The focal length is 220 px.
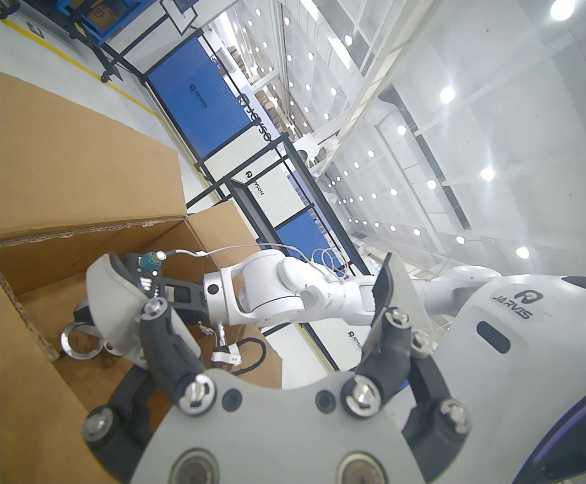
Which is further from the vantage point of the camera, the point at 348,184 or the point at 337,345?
the point at 348,184

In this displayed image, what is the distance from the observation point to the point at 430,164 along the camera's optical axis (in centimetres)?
523.4

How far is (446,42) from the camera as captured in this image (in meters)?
3.449

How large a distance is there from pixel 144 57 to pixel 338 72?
14.087ft

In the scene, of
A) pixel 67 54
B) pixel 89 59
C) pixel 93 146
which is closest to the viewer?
pixel 93 146

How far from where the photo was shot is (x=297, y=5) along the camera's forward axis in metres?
4.300

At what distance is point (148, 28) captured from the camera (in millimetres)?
2197

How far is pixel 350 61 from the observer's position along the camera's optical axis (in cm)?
480.4

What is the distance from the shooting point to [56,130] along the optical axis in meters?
0.177

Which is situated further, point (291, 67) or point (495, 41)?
point (291, 67)

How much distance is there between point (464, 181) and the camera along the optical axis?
4639 millimetres

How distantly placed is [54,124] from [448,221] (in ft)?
23.340

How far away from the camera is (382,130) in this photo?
579.8 centimetres

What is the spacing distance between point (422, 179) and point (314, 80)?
3974 mm

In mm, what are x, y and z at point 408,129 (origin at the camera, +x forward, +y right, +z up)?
(5198, 3142, 2841)

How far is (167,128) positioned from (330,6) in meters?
4.190

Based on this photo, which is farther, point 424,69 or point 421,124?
point 421,124

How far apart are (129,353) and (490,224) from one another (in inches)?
259.71

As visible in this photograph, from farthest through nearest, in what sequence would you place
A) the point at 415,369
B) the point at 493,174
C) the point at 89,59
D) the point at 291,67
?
the point at 291,67, the point at 493,174, the point at 89,59, the point at 415,369

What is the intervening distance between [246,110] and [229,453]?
11.598ft

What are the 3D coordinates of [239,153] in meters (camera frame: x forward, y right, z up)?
(3.040, -0.562, 1.284)

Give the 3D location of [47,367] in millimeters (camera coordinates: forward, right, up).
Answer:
(126, -149, -78)

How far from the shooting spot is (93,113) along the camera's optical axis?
0.721ft
